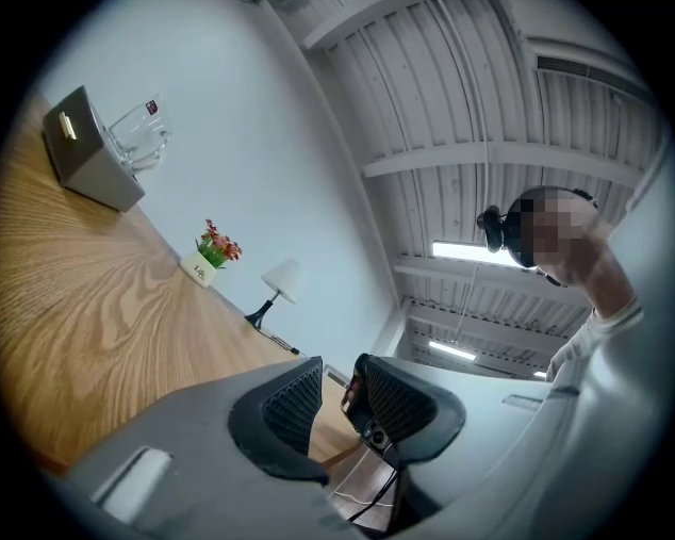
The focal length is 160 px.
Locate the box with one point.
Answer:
[87, 160]

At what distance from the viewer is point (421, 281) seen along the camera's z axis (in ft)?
9.438

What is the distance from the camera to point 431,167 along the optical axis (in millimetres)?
1508

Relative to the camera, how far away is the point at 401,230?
2.400 metres

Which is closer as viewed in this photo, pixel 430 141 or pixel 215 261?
pixel 215 261

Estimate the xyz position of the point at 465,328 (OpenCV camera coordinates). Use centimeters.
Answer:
(263.4, 120.7, 267.6)

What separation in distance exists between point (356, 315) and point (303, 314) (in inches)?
34.00

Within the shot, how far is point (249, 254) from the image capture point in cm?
118.3

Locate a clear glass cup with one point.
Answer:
(142, 135)

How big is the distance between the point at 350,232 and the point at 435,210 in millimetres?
1182

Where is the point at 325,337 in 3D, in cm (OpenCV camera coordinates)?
(-14.8, 80.4, 183.9)

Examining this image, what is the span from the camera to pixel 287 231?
4.535ft

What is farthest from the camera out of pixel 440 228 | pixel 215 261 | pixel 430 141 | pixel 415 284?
pixel 415 284

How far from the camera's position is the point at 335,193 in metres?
1.667

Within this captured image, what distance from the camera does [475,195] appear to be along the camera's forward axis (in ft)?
4.623

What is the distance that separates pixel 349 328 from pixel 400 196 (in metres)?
1.951

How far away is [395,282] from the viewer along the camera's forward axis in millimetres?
2794

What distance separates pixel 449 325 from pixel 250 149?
4.037 metres

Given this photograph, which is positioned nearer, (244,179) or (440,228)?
(244,179)
